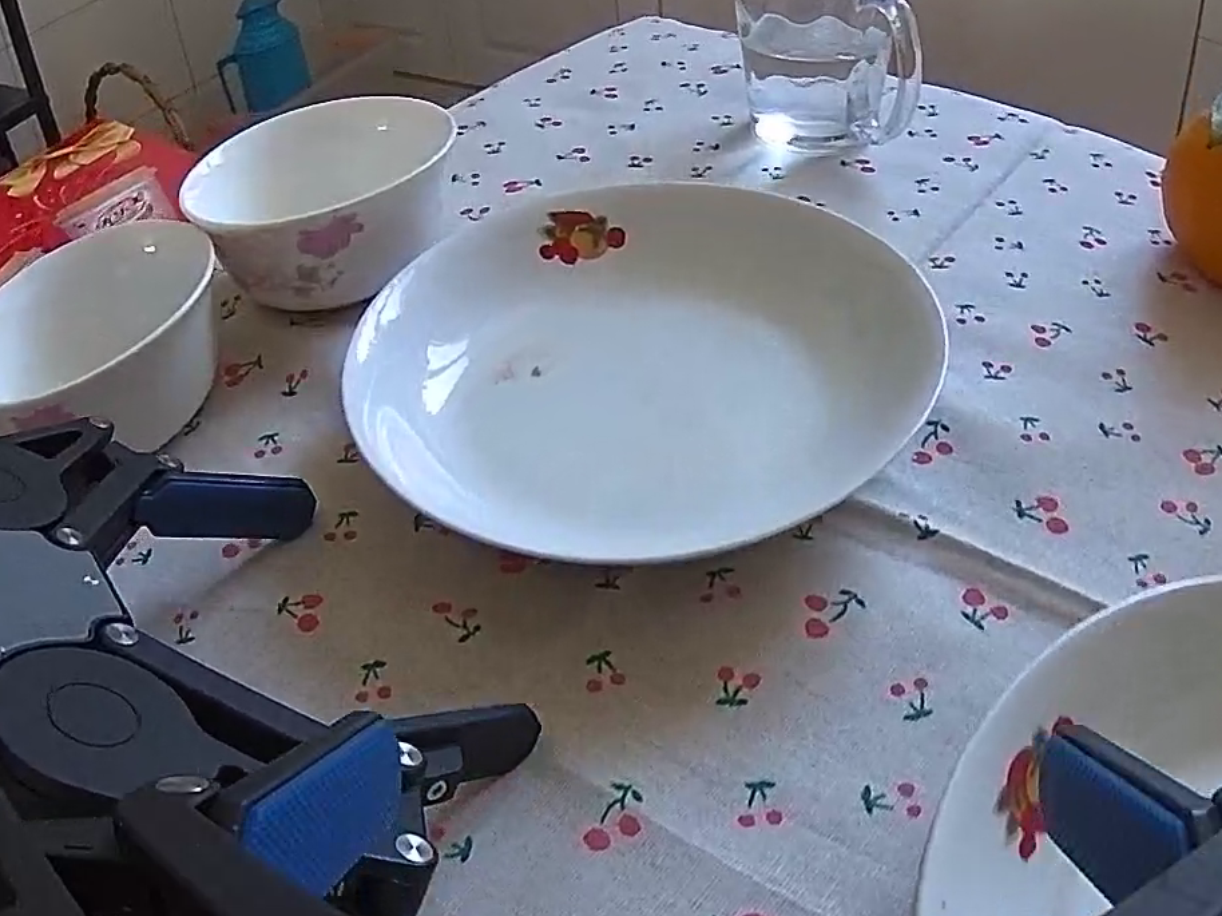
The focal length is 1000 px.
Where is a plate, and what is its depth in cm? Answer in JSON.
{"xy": [634, 373], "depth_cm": 33.1}
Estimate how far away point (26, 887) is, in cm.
6.2
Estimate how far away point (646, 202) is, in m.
0.358
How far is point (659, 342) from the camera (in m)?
0.342
